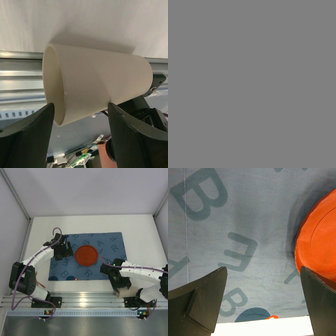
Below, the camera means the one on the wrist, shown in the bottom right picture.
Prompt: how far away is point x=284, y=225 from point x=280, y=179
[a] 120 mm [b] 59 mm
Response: [b] 59 mm

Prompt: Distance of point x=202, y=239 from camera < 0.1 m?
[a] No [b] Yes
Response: [a] No

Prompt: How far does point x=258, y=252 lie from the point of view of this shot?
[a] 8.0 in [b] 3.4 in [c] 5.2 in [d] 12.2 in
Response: [a] 8.0 in

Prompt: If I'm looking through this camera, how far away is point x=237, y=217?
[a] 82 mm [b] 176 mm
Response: [b] 176 mm

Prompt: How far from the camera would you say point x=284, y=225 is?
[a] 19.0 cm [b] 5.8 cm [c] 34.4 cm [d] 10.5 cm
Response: [a] 19.0 cm

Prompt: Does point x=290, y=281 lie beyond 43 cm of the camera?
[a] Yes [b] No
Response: [b] No

